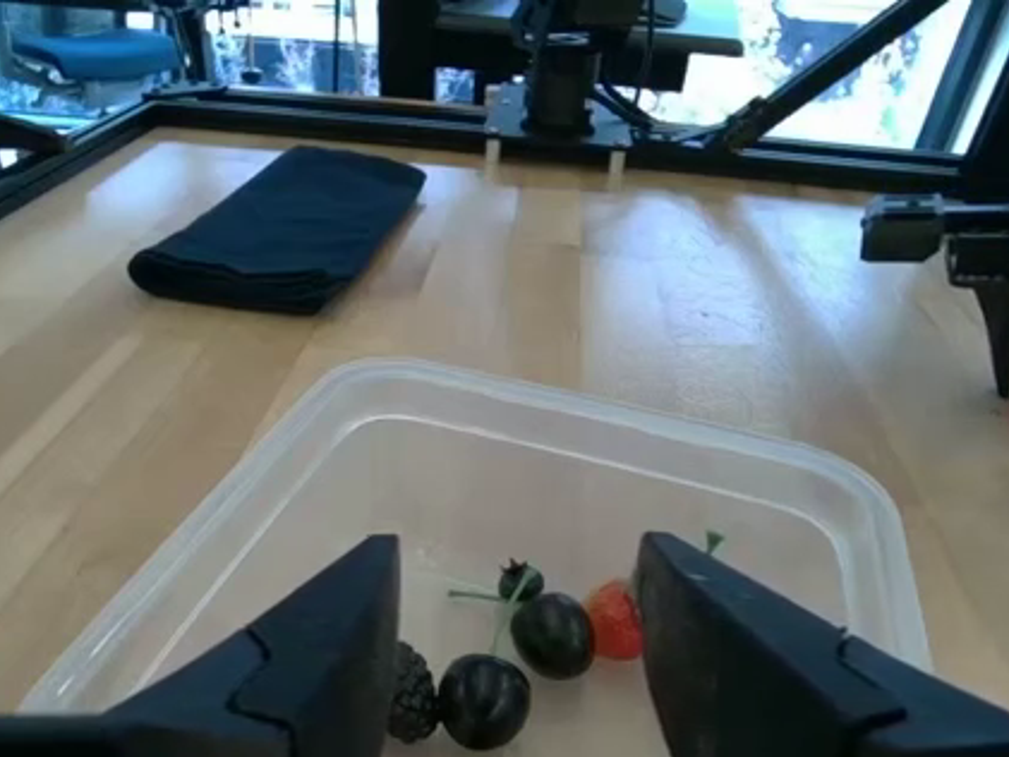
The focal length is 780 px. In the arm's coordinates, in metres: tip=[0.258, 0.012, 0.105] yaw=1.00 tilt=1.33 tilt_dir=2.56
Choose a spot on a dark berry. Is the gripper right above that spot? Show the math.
Dark berry: at (415, 710)
Going straight down, the gripper lands: below the picture
Error right in the picture ≈ -0.014 m
Error up in the picture ≈ 0.060 m
Picture right, in the arm's axes = (cos(yaw), sin(yaw)) = (cos(1.00), sin(1.00)) = (0.540, 0.841)
Picture up, in the arm's axes = (-sin(yaw), cos(yaw)) = (-0.841, 0.540)
Move = error right × picture right + error up × picture up = -0.014 × (0.540, 0.841) + 0.060 × (-0.841, 0.540) = (-0.058, 0.021) m
New position = tip + move = (0.258, 0.012) + (-0.058, 0.021) = (0.200, 0.033) m
Distance to move = √((-0.058)² + 0.021²) = 0.062 m
Lined up (within 0.02 m)? 0.062 ≥ 0.02, so no
